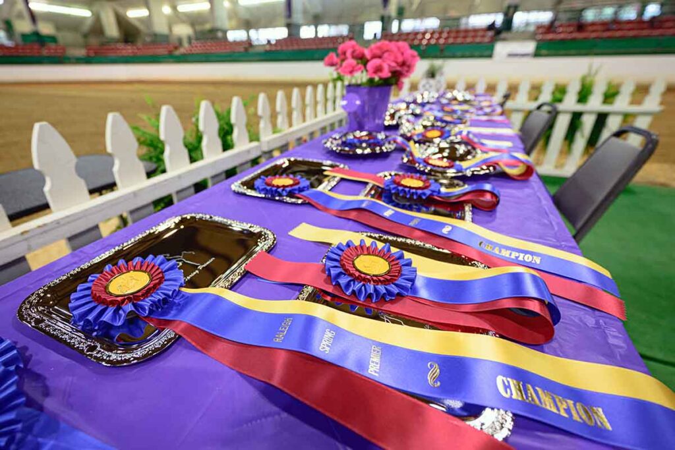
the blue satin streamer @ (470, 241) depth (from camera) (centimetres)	48.5
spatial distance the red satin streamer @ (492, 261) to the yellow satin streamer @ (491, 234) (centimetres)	7.2
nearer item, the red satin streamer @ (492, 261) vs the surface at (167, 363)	surface at (167, 363)
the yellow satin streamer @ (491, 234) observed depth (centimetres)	50.6
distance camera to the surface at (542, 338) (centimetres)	34.8
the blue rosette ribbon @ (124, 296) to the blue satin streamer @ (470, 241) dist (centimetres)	41.4
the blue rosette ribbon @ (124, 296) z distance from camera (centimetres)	34.3
